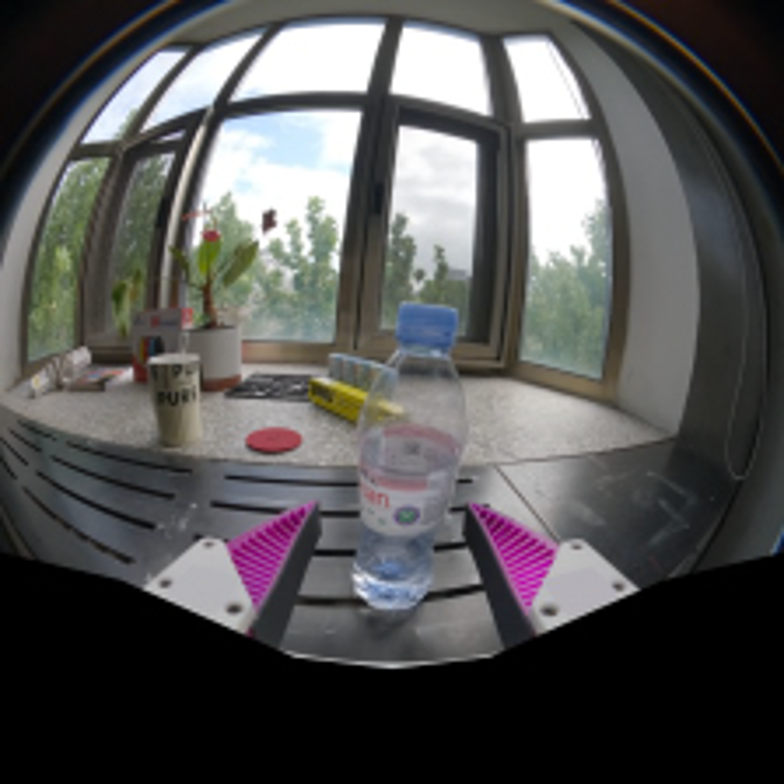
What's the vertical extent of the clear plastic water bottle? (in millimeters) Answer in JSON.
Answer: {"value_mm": 208}
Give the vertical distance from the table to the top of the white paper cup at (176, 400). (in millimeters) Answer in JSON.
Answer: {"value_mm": 131}
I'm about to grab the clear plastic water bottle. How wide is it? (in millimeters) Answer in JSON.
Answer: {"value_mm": 54}
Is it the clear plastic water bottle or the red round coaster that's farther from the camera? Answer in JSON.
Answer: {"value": "red round coaster"}
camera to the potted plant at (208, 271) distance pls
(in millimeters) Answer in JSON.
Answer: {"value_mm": 676}
